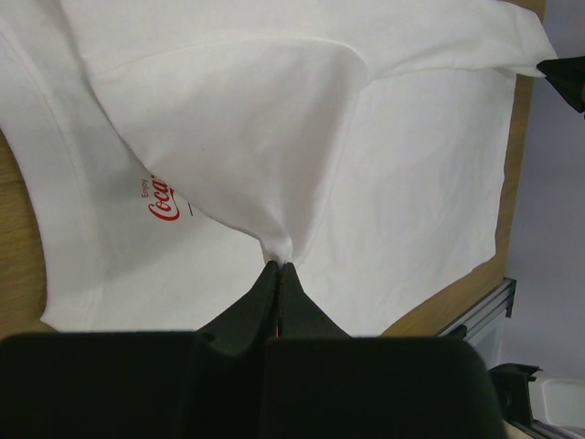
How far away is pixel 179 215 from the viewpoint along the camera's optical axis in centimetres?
25.0

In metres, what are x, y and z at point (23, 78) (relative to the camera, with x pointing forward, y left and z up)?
(0.180, 0.138, 0.074)

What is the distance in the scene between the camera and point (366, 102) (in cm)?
35.0

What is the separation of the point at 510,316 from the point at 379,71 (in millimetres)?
680

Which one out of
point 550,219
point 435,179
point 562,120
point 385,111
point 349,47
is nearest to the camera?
point 349,47

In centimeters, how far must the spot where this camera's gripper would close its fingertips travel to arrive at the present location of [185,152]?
12.0

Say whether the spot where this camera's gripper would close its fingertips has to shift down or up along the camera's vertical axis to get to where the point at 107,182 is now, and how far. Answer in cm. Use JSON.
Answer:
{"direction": "up", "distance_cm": 4.4}

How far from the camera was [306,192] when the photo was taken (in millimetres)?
202

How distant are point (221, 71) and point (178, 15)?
0.136 feet

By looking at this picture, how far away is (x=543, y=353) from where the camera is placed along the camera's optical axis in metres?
0.74

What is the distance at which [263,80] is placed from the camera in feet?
0.84

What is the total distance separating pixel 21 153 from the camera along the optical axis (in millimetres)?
186

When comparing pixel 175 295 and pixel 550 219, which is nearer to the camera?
pixel 175 295

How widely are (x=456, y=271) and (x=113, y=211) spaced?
520 mm

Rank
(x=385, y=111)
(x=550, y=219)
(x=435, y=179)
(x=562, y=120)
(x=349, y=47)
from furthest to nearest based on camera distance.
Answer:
(x=550, y=219) > (x=562, y=120) > (x=435, y=179) > (x=385, y=111) > (x=349, y=47)

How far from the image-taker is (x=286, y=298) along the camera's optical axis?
10.0 cm

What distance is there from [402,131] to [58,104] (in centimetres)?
32.5

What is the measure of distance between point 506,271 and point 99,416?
0.87 m

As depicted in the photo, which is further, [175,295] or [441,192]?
[441,192]

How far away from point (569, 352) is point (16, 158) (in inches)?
35.75

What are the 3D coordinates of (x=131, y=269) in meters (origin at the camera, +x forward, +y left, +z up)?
(0.236, 0.108, -0.030)

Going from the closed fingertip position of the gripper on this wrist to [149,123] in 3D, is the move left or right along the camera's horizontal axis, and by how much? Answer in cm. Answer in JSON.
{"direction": "left", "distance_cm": 8.4}

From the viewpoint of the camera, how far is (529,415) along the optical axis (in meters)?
0.45

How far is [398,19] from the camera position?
0.35m

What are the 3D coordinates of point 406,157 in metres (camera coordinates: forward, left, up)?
(0.413, -0.129, 0.076)

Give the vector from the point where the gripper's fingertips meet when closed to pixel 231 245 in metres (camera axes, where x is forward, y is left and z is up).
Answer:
(0.135, 0.044, 0.002)

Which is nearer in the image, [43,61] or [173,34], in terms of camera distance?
[43,61]
